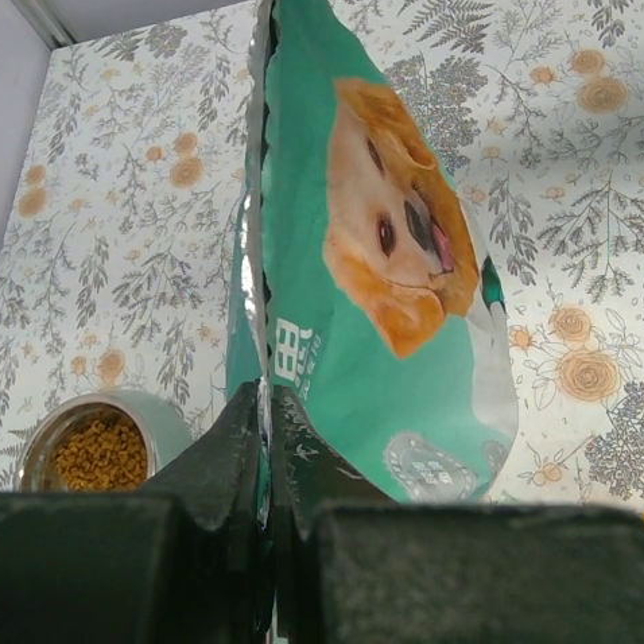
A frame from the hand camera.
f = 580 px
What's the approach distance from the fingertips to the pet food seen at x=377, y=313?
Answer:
Around 5.6 cm forward.
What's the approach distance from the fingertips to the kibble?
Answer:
Around 15.4 cm forward.
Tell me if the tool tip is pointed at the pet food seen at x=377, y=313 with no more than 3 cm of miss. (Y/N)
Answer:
N
